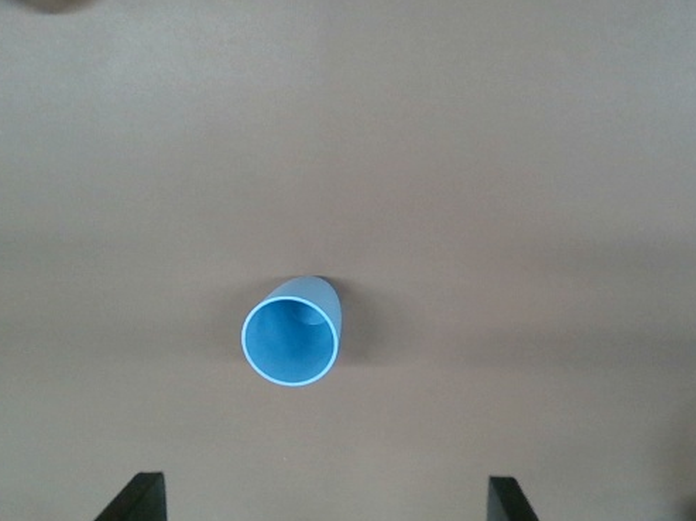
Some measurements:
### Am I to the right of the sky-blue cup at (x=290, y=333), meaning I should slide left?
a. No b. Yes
b. Yes

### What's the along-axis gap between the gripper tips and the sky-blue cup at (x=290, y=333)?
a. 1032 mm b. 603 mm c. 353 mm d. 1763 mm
c. 353 mm

